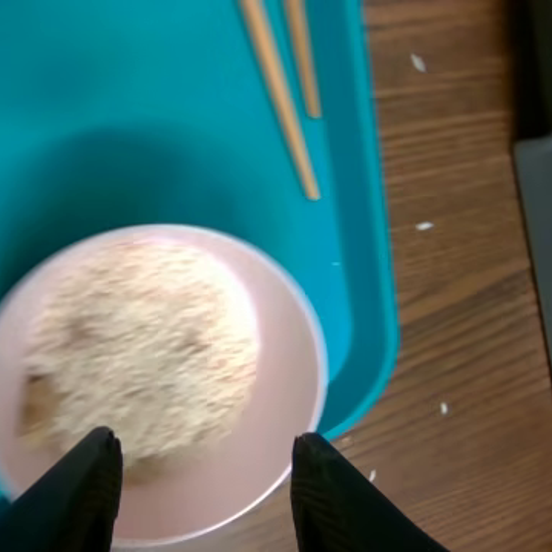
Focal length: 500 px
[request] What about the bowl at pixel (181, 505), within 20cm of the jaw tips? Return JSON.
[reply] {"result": true}
